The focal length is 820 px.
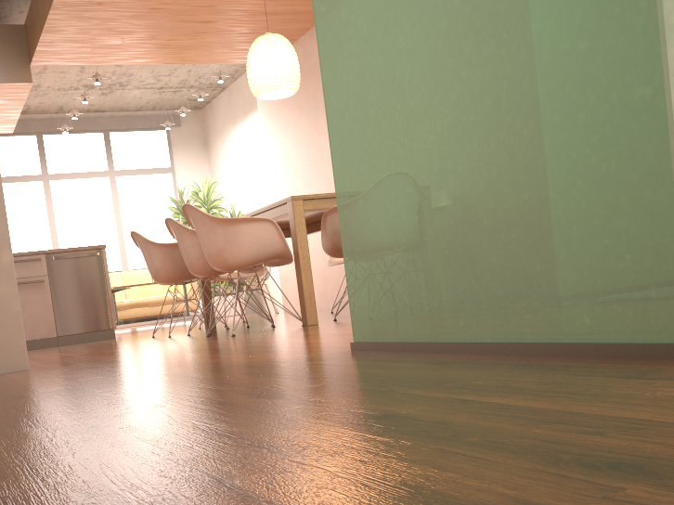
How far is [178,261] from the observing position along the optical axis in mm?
6312

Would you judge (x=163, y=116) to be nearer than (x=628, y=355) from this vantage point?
No

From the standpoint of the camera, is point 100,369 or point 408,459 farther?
point 100,369

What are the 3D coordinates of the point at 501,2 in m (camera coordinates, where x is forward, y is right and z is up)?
(1.95, 0.37, 0.56)

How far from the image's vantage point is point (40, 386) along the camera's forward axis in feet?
9.15

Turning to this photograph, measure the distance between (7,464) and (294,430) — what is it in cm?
46

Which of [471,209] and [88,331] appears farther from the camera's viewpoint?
[88,331]

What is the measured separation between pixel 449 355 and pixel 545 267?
0.40m

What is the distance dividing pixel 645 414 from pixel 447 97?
1.25 metres

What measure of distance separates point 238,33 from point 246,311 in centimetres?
550

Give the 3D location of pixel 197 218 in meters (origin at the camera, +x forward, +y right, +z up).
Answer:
(5.15, -0.88, 0.21)

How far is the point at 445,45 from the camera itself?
7.04ft

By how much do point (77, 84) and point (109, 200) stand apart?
217 cm

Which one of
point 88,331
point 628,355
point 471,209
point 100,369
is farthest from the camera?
point 88,331

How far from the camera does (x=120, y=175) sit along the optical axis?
510 inches

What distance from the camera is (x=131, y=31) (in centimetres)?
773

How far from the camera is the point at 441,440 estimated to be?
41.1 inches

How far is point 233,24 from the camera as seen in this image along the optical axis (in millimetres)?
7974

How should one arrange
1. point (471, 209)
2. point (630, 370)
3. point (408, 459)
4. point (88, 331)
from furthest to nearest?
point (88, 331) → point (471, 209) → point (630, 370) → point (408, 459)

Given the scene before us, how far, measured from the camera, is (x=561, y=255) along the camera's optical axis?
1832 mm

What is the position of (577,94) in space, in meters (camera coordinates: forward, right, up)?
(1.76, 0.49, 0.32)

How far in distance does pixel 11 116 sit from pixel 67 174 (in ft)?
10.7

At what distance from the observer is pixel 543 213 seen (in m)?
1.87
